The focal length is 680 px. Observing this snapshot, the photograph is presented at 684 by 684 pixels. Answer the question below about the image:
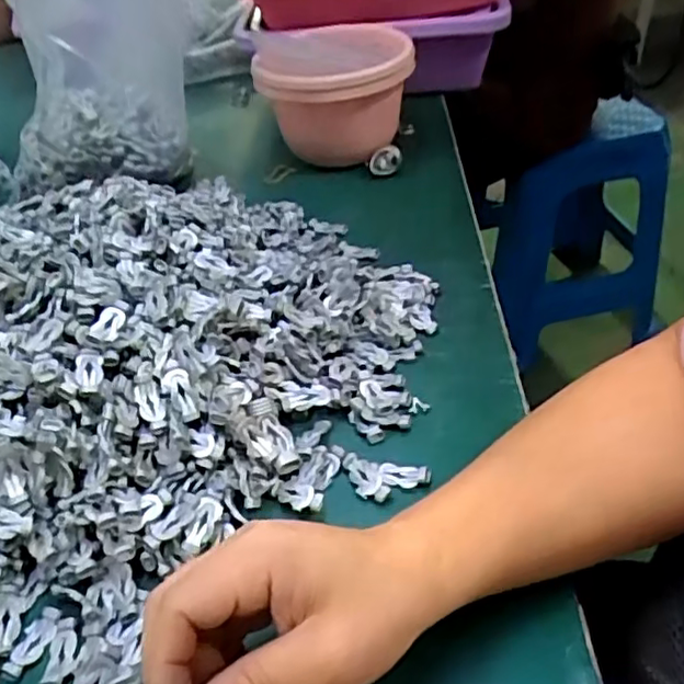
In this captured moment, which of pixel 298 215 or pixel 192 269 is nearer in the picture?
pixel 192 269

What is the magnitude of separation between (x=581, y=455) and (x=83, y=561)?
0.243 m

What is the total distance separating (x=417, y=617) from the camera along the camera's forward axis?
0.263 m

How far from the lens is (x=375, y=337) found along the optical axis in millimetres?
453

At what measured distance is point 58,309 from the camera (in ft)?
1.289

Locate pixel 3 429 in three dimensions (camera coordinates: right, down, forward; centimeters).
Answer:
(-17.4, 4.5, 35.0)

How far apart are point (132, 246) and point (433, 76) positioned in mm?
390

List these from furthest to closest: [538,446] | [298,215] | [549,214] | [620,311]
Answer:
[620,311] → [549,214] → [298,215] → [538,446]

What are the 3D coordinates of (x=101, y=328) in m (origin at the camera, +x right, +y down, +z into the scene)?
(-0.136, -0.008, 0.385)

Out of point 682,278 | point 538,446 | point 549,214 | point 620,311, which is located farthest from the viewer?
point 682,278

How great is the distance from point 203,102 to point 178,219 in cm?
38.3

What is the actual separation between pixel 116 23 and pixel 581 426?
0.556 metres

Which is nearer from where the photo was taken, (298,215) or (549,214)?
(298,215)

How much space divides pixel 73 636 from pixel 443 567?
18.0 centimetres

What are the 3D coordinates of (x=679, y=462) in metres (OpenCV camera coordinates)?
(0.149, 0.053, 0.301)

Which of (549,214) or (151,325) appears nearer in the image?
(151,325)

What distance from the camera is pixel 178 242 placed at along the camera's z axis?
0.455 meters

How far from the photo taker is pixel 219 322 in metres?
0.403

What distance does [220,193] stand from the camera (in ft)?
1.835

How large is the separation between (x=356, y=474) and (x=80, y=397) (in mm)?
155

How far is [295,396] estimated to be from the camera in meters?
0.409

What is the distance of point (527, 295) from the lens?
1.258 meters

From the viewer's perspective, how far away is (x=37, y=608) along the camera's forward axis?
1.100ft
